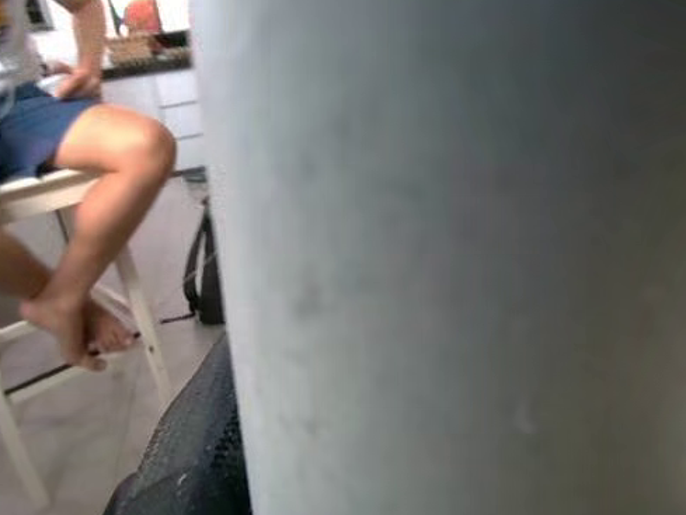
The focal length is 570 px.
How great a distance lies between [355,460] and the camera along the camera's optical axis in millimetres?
56

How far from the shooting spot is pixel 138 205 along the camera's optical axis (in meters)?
1.05

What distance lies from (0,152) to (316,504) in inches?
44.09

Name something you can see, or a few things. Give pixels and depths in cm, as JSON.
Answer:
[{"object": "seated person", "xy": [10, 105], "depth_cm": 98.9}]

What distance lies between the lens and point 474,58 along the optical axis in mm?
39

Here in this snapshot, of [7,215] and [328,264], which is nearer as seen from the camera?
[328,264]

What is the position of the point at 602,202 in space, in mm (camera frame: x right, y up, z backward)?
(20, 4, -42)

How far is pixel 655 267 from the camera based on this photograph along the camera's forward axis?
0.148ft

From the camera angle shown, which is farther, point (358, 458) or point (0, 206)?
point (0, 206)

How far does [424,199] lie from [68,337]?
3.869 feet

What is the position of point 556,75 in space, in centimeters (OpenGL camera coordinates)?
(1.5, 1.3, -3.9)

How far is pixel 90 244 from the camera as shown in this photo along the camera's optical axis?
104.8cm

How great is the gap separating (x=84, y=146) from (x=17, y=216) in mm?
165

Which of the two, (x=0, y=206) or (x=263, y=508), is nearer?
(x=263, y=508)

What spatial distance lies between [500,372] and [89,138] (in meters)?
1.09

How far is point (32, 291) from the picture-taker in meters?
1.06

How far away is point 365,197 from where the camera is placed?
4.5cm

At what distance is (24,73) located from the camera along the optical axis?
100.5cm
